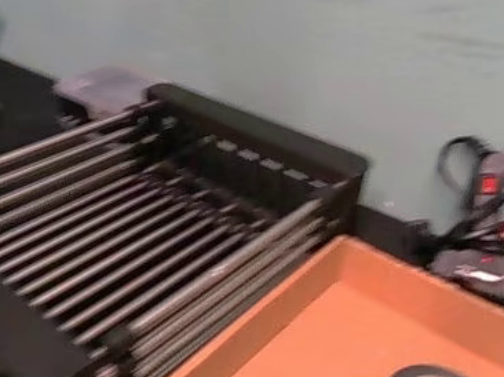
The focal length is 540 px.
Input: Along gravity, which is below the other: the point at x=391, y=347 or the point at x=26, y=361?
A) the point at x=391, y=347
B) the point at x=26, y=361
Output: A
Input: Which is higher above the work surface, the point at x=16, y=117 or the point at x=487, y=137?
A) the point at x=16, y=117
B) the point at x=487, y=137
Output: B
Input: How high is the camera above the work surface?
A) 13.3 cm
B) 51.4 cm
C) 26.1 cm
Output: C
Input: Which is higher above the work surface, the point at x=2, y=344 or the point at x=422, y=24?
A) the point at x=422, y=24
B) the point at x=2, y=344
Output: A
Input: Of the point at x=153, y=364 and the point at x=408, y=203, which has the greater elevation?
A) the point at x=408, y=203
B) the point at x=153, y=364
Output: B
